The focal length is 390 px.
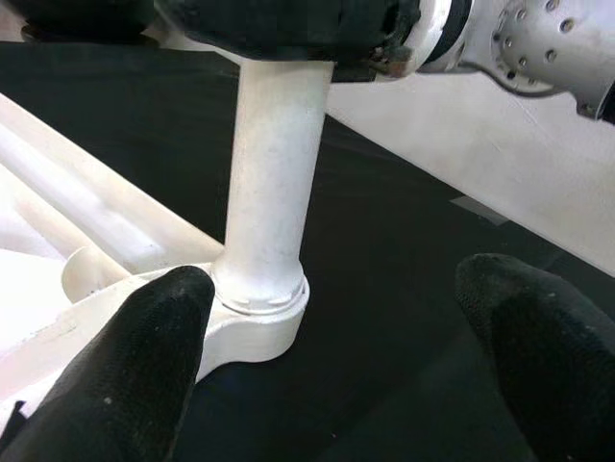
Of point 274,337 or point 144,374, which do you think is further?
point 274,337

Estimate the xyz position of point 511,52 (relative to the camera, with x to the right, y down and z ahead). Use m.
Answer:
(0.103, -0.091, 0.198)

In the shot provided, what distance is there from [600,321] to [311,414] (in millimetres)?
180

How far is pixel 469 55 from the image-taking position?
19.7cm

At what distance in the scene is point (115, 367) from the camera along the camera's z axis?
0.063m

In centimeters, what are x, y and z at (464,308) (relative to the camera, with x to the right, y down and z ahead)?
(3.9, 2.0, 9.9)

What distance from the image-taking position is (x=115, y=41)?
87.1cm

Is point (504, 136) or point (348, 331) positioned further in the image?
point (504, 136)

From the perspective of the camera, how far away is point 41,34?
0.877 metres

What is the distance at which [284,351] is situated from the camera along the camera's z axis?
24.5 cm

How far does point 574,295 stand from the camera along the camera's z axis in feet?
0.242

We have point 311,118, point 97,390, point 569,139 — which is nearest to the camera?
point 97,390

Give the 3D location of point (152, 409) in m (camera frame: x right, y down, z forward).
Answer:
(-0.026, 0.030, 0.065)

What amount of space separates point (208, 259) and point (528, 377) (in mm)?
216

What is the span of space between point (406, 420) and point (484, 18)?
0.219m

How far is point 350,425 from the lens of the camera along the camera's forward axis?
216mm

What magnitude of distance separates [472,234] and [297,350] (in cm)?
27.5

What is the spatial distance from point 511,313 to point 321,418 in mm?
167

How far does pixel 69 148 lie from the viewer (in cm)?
34.8

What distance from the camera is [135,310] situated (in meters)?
0.075

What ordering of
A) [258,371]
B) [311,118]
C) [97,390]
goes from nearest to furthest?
[97,390] < [311,118] < [258,371]

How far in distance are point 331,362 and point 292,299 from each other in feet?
0.167

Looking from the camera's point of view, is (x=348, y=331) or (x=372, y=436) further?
(x=348, y=331)
